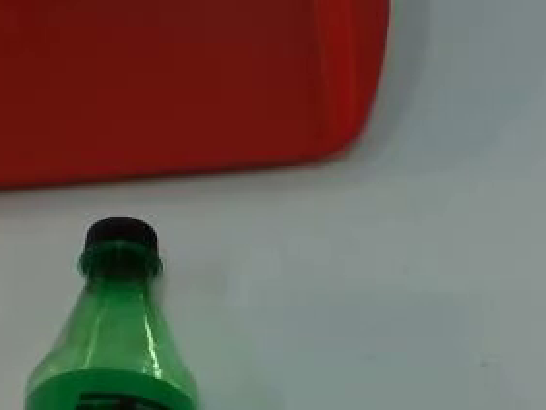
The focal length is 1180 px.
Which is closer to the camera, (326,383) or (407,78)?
(326,383)

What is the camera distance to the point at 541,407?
440mm

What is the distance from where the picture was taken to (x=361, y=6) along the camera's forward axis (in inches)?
22.74

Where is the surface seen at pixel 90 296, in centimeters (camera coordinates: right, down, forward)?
(-6.8, 3.4, 43.6)

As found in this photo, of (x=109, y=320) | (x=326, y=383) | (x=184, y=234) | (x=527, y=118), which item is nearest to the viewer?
(x=109, y=320)

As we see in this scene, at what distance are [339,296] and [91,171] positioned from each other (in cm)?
12.8

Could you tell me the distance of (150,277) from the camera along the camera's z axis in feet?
1.487

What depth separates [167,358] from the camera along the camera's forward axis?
415 mm

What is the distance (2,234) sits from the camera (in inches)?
20.19

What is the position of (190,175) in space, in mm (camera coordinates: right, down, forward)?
(-37, -13, 530)

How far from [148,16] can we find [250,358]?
216 millimetres

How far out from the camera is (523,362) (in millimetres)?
454

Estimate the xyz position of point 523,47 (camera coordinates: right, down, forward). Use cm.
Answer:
(12.1, -7.6, 57.4)

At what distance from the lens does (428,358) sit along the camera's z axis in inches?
18.01

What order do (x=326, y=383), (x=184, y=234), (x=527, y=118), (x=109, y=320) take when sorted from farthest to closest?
(x=527, y=118) > (x=184, y=234) > (x=326, y=383) > (x=109, y=320)

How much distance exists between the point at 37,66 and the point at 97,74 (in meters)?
0.031

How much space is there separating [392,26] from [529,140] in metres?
0.100

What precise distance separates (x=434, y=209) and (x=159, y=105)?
0.141 metres

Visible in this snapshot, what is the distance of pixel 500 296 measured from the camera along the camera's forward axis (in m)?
0.476

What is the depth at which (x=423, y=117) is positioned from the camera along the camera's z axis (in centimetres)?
54.7

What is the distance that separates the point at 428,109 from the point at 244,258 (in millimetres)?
120

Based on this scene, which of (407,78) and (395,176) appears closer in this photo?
(395,176)

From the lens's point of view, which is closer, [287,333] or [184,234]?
[287,333]
